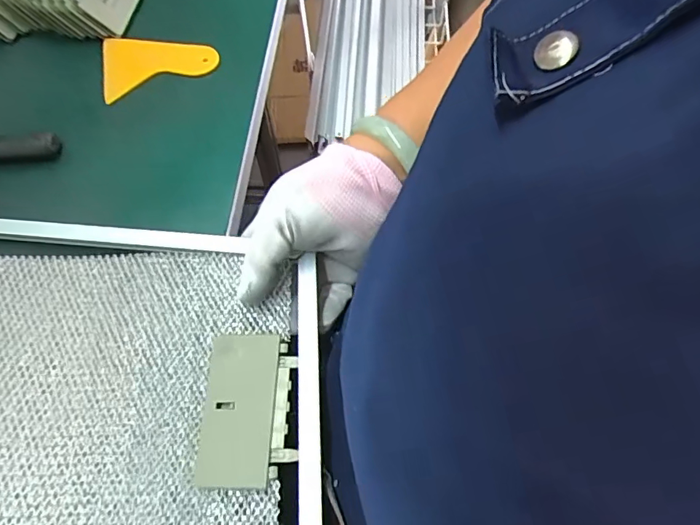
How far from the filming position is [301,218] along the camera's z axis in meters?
0.293

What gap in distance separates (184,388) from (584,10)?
10.69 inches

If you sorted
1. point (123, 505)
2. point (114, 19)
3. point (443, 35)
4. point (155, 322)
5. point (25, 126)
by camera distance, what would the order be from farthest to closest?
1. point (443, 35)
2. point (114, 19)
3. point (25, 126)
4. point (155, 322)
5. point (123, 505)

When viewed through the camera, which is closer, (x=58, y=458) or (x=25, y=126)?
(x=58, y=458)

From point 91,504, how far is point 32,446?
5.3 cm

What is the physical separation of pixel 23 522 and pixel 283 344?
0.544ft

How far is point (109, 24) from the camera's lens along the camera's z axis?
44.9cm

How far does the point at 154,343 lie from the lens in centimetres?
30.7

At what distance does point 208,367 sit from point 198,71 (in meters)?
0.275

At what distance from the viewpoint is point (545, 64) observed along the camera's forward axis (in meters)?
0.165

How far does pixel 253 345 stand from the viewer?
0.298 metres

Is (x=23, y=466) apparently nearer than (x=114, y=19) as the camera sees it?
Yes

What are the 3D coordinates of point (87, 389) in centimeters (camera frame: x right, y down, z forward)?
(-15.9, 7.7, 29.7)

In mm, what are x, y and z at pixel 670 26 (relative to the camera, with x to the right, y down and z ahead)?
(92, -67, 141)

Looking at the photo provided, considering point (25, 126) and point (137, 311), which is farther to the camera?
point (25, 126)

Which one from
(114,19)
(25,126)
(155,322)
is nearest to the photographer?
(155,322)

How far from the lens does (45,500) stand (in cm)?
27.0

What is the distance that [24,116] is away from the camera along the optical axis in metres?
0.389

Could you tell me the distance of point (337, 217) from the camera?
0.973 feet

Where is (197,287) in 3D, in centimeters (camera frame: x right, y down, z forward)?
(-10.0, 1.6, 32.2)

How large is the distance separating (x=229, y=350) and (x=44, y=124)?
250mm

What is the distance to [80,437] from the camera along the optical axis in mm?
286

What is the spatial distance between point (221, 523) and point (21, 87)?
38.6 centimetres
